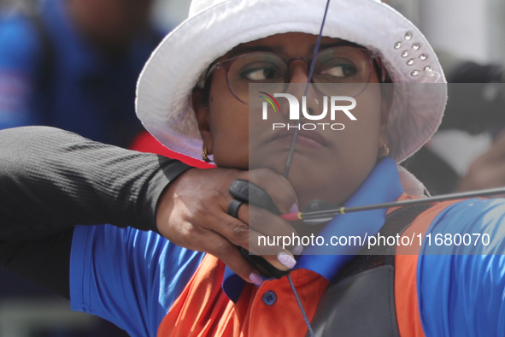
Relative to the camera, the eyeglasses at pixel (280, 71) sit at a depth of 20 in.
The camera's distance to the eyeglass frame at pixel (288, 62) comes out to 20 in.
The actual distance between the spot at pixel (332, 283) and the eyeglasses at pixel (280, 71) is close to 6 in.
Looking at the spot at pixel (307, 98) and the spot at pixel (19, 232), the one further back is the spot at pixel (19, 232).
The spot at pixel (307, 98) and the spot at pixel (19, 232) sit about 11 in from each other.
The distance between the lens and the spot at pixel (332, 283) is 19 in.
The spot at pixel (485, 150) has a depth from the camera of 19 in.
